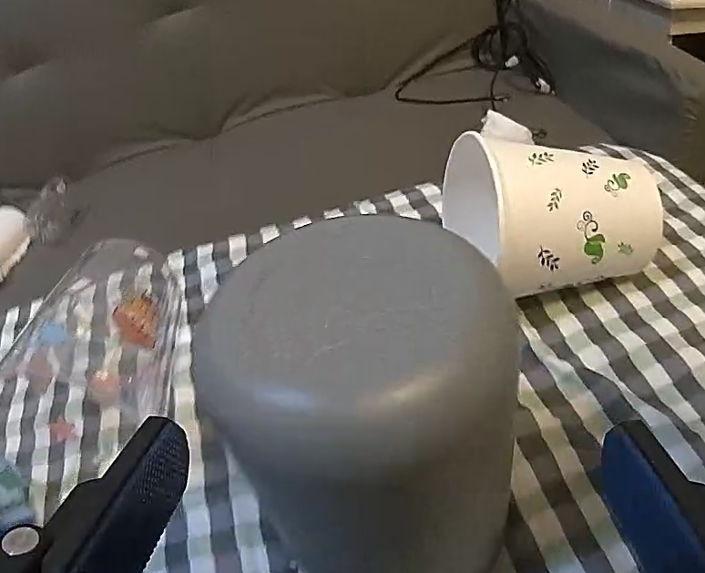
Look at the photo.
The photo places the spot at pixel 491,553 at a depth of 14.7 centimeters.
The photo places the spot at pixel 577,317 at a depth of 22.9 centimeters.
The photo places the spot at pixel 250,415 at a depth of 9.7 centimeters.
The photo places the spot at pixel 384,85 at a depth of 98.1 centimeters.
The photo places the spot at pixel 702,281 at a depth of 23.0 centimeters.
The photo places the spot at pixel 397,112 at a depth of 88.6 centimeters.
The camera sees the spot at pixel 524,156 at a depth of 20.4 centimeters.
